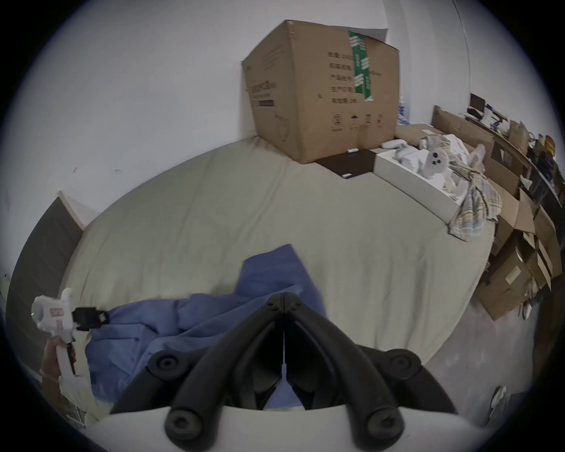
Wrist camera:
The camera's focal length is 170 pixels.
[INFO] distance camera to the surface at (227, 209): 16 in
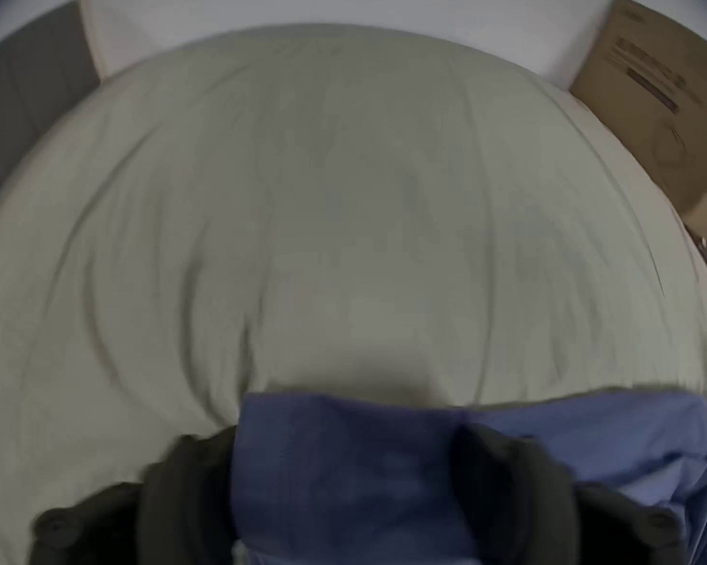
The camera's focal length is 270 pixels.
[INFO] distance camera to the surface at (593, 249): 5 in
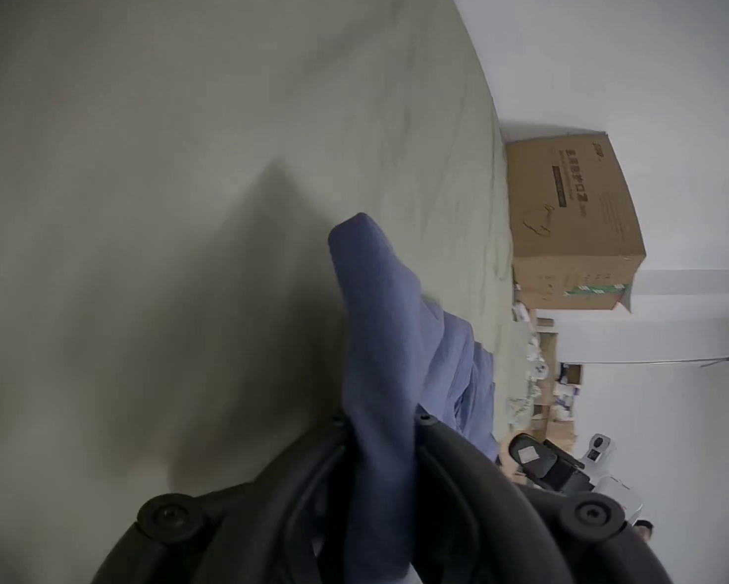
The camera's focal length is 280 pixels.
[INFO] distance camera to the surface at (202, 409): 3 in
